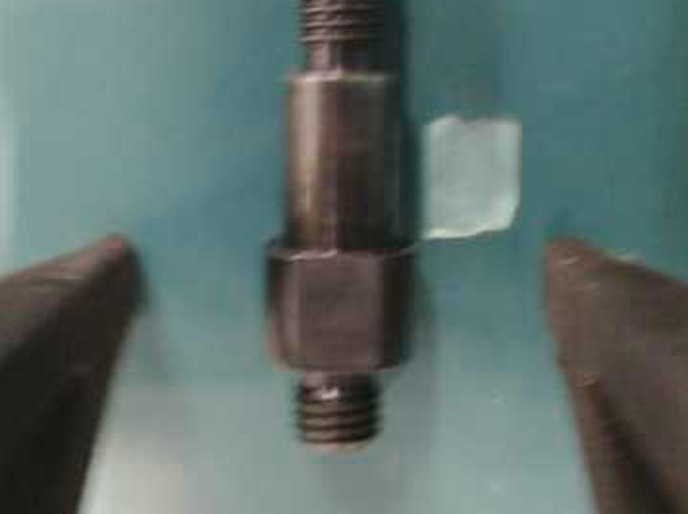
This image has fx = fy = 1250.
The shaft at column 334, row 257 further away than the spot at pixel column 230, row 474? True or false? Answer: false
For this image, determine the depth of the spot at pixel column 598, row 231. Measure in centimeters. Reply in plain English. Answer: The camera is separated from the spot at pixel column 598, row 231 by 16.6 centimeters.
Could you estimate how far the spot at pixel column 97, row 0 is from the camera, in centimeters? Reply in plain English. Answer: The estimated depth of the spot at pixel column 97, row 0 from the camera is 16.0 centimeters.
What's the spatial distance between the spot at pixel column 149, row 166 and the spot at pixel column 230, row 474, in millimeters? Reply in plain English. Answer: The direct distance between the spot at pixel column 149, row 166 and the spot at pixel column 230, row 474 works out to 45 millimeters.
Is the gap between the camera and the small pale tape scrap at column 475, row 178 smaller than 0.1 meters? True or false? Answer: false
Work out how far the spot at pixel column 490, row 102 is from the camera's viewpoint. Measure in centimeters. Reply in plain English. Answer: The distance from the camera to the spot at pixel column 490, row 102 is 16.2 centimeters.
